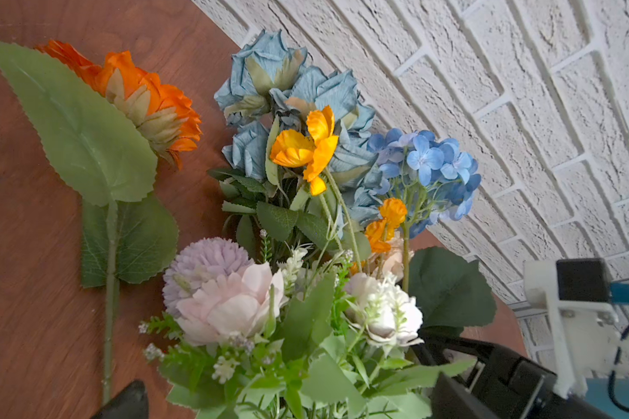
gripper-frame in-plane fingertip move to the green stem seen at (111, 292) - left 11 cm; down 2 cm
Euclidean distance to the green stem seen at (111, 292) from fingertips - 13 cm
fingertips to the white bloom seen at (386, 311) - 10 cm
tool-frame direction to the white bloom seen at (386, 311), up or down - down
